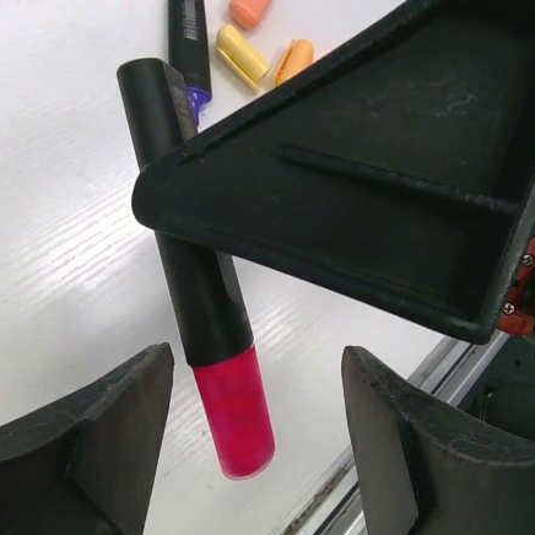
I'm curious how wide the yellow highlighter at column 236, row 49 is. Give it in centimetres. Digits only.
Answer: 1.9
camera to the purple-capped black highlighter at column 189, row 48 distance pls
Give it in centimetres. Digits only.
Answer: 29.9
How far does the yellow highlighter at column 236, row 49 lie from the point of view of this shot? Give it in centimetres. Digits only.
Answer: 31.0
